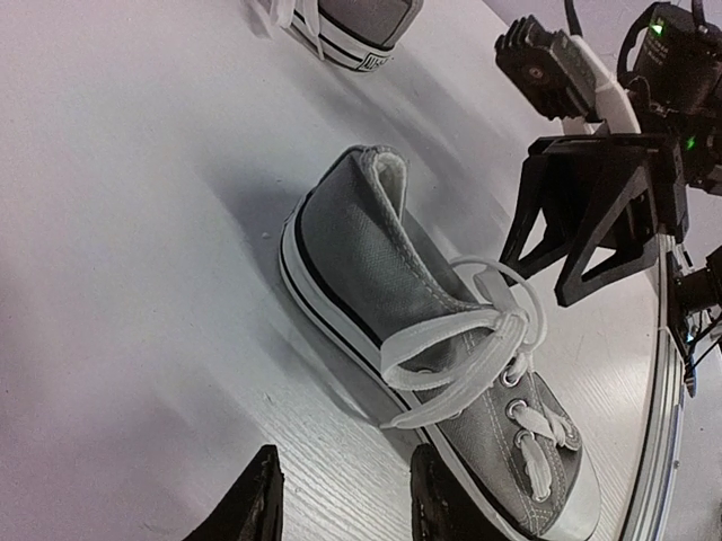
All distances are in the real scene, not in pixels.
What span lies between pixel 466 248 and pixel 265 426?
0.544ft

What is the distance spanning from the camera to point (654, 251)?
0.551 feet

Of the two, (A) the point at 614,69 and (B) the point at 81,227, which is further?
(A) the point at 614,69

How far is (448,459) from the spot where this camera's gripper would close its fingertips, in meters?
0.07

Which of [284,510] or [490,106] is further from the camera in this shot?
[490,106]

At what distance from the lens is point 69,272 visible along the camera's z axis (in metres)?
0.12

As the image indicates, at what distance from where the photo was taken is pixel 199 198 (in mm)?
165

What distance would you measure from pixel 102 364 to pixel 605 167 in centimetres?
23.9

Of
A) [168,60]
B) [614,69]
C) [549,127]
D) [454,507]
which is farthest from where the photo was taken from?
[614,69]

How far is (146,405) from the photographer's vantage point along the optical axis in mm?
124

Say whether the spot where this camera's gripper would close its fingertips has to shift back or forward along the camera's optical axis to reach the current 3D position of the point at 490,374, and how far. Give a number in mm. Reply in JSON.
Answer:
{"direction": "forward", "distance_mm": 28}

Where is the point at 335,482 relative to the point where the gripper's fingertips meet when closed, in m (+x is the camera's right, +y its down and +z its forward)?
(-0.007, 0.043, 0.054)

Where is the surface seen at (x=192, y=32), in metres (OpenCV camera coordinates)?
(-0.101, -0.147, 0.199)

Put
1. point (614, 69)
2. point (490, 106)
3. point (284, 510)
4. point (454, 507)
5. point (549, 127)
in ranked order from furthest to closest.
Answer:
point (614, 69) → point (549, 127) → point (490, 106) → point (284, 510) → point (454, 507)

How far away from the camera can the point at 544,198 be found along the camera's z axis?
201mm

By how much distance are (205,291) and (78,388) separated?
0.219 feet

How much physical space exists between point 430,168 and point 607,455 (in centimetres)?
28.5

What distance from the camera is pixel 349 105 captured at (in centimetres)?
23.9

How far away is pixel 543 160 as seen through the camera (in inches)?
7.69

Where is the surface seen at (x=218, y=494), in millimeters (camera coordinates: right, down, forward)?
(-51, 89, 124)

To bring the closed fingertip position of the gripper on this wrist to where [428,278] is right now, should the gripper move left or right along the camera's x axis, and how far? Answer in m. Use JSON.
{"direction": "right", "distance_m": 0.027}

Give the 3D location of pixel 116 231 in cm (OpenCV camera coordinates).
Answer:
(-9.9, -1.3, 14.1)

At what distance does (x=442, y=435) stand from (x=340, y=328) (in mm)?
61

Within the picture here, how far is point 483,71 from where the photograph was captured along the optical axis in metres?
0.38

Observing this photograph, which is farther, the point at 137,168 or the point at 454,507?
the point at 137,168

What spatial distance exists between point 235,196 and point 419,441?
0.15 metres

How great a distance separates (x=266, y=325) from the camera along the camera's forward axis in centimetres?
16.1
